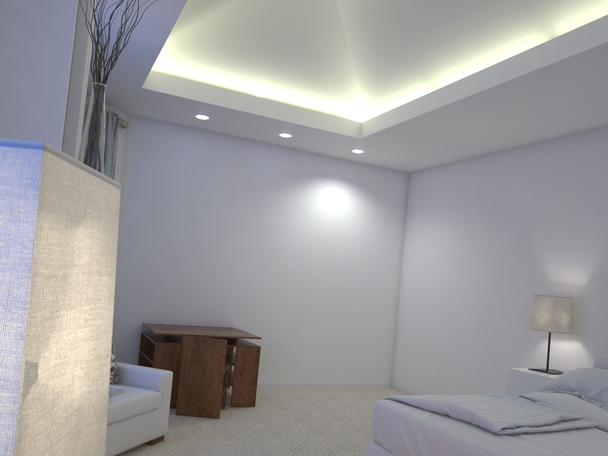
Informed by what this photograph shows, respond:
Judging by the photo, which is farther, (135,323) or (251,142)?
(251,142)

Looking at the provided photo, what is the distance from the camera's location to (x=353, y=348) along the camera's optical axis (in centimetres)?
584

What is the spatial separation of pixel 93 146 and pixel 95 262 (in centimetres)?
61

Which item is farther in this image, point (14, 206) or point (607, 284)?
point (607, 284)

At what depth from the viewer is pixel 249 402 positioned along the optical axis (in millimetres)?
4500

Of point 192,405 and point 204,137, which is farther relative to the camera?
point 204,137

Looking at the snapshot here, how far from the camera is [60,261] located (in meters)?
0.47

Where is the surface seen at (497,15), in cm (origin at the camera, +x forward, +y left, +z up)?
(339, -121, 132)

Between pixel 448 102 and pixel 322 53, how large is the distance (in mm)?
1182

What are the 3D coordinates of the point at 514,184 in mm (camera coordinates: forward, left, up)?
(4808, -1888, 389)

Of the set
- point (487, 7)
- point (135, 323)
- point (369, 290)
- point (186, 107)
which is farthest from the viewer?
point (369, 290)

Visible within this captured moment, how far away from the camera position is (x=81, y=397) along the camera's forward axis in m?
0.53

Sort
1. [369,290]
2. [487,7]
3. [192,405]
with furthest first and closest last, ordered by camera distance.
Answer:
[369,290], [192,405], [487,7]

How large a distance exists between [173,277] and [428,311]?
2670 millimetres

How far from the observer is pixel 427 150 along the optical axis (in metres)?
5.24

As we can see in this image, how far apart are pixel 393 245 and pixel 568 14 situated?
133 inches

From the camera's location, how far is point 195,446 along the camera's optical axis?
10.9 feet

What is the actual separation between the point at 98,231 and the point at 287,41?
4.07m

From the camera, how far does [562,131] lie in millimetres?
4301

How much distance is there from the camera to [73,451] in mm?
510

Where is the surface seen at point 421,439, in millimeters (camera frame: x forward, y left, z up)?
(2466, -557, -1001)

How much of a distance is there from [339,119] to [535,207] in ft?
6.17

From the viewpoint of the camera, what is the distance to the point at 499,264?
15.9 ft
